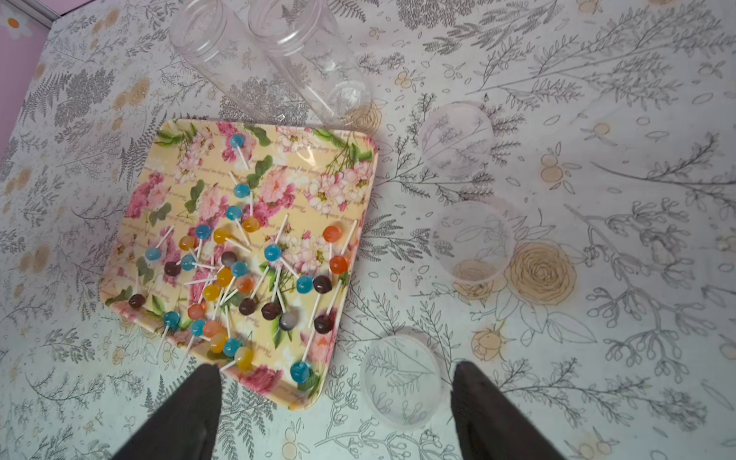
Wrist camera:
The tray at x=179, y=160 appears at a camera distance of 36 cm.
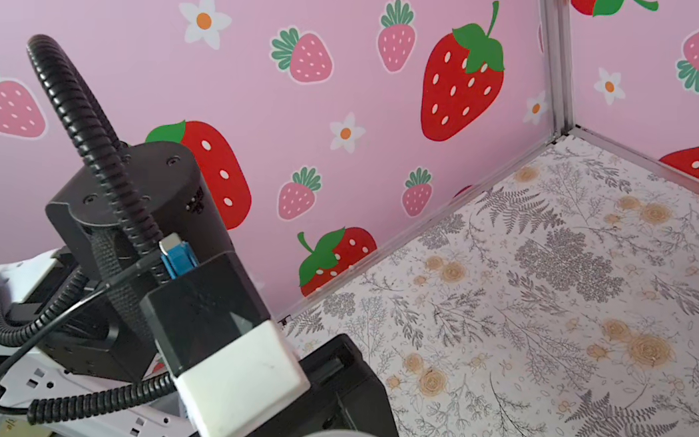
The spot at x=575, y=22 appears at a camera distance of 77 cm.
